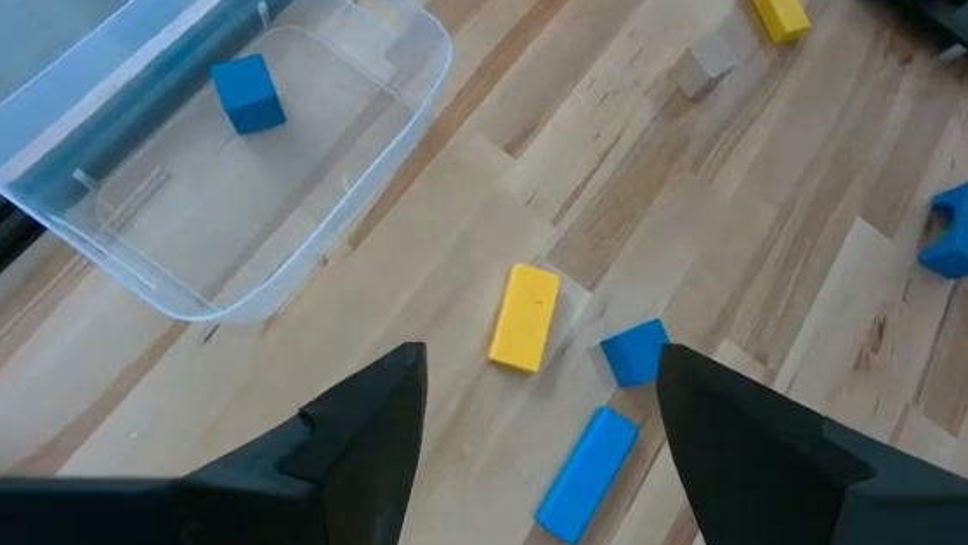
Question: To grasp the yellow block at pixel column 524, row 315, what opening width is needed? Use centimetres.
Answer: 3.2

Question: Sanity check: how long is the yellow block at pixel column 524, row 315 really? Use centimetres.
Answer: 6.2

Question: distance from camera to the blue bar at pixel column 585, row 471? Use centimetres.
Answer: 31.6

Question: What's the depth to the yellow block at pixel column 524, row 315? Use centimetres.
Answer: 33.2

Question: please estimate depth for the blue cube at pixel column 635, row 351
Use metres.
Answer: 0.325

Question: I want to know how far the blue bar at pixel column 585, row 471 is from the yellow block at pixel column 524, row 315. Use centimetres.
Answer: 9.5

